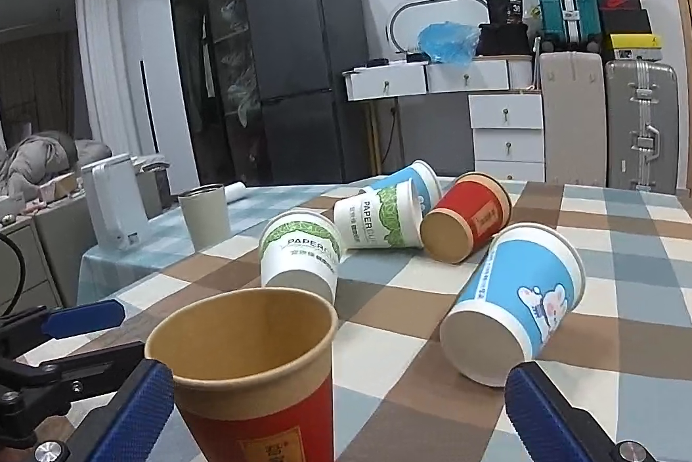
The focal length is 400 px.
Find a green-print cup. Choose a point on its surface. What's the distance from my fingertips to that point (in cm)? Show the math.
Where the fingertips would meet: at (341, 364), depth ≈ 12.9 cm
Green-print cup: at (377, 217), depth ≈ 39.3 cm
Ahead = object depth − fingertip depth = 39.3 − 12.9 = 26.4 cm
Right of the fingertips ≈ 3.8 cm
Down from the fingertips ≈ -7.2 cm
Distance = √(ahead² + right² + down²) = √(26.4² + 3.8² + (-7.2)²) = 27.6 cm
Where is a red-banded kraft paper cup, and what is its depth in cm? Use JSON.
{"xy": [246, 356], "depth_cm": 17.7}
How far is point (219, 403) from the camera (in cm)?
11.4
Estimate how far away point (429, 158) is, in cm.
234.9
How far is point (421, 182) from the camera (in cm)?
46.1
